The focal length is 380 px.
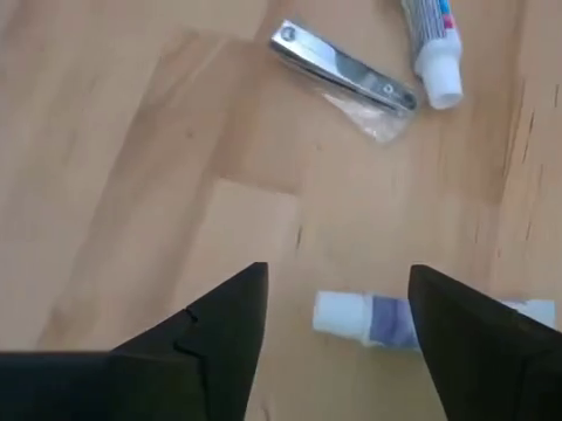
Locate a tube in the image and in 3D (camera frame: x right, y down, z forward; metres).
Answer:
[390, 321], at (0.040, 0.041, 0.137)

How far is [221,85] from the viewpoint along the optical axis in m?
0.196

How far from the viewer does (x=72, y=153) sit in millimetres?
192

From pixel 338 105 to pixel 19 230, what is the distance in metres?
0.161

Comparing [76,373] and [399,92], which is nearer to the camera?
[76,373]

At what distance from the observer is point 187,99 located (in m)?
0.196

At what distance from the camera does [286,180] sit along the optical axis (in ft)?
0.588

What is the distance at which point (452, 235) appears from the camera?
0.166 m

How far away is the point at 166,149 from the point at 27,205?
0.069 metres

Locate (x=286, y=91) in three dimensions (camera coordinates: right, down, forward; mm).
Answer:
(3, -60, 192)

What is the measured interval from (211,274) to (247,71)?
0.104 metres

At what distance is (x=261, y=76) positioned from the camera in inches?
7.72

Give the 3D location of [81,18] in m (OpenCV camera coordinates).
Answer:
(-0.108, -0.105, 0.215)

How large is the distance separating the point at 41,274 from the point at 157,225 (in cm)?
5.5

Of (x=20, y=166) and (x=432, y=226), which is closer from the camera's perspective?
(x=432, y=226)

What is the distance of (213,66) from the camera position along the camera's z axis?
20.0cm

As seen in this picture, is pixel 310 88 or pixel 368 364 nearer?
pixel 368 364

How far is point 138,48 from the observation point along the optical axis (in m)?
0.207
